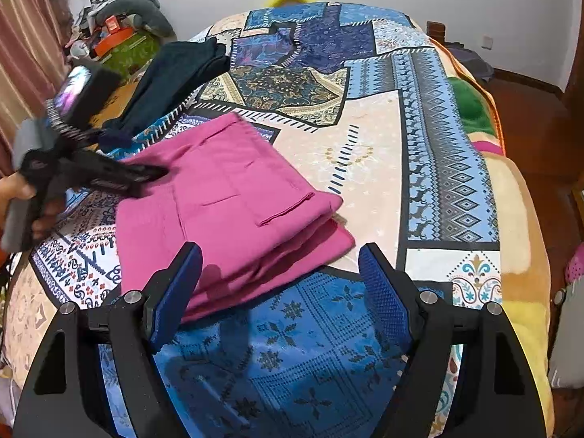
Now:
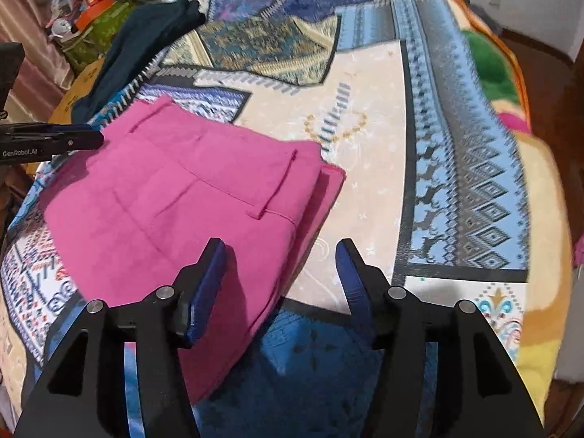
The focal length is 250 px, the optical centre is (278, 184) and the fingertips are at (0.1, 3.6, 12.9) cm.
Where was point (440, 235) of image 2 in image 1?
[428, 221]
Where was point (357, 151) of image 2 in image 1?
[367, 171]
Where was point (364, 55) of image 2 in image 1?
[369, 102]
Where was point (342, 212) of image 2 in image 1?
[358, 209]
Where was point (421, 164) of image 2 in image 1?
[413, 177]
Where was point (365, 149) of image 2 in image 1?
[372, 169]
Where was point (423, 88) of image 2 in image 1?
[415, 126]
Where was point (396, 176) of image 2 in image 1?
[396, 185]
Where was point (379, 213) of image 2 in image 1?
[385, 209]
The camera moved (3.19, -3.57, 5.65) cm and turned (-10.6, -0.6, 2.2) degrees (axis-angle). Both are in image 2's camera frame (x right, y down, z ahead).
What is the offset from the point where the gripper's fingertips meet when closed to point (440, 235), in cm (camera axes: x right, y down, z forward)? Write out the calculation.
Same point in image 1: (428, 221)
Lens distortion: significant, but it mostly cancels in the depth
Corrected for the turn = (428, 221) rotated by (10.6, 0.6, -2.2) degrees = (431, 169)
Shift in y = 169 - 235 = -66 px
Pixels from centre = 169 - 184 = -15 px
Depth = (focal length * move down - pixels from centre * move ahead) / shift = (250 * (-3.57) - (-15) * 5.65) / (-66) = (-892.5 - (-84.75)) / (-66) = -807.75 / (-66) = 12.2 cm
Right of the camera ≈ 9.5 cm
Down from the camera ≈ 3.0 cm
From the fingertips = (right, down, depth) - fingertips = (9.5, 3.0, 12.2) - (0.1, 3.6, 12.9) = (9.4, -0.6, -0.7) cm
Between the fingers? no
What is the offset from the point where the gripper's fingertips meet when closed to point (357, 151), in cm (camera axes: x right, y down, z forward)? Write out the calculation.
Same point in image 1: (367, 171)
Lens distortion: small
Corrected for the turn = (367, 171) rotated by (10.6, 0.6, -2.2) degrees = (371, 120)
Shift in y = 120 - 151 = -31 px
Pixels from centre = 120 - 184 = -64 px
Depth = (focal length * move down - pixels from centre * move ahead) / shift = (250 * (-3.57) - (-64) * 5.65) / (-31) = (-892.5 - (-361.6)) / (-31) = -530.9 / (-31) = 17.1 cm
Right of the camera ≈ 5.6 cm
Down from the camera ≈ -2.3 cm
From the fingertips = (right, down, depth) - fingertips = (5.6, -2.3, 17.1) - (0.1, 3.6, 12.9) = (5.5, -5.9, 4.2) cm
Between the fingers? no
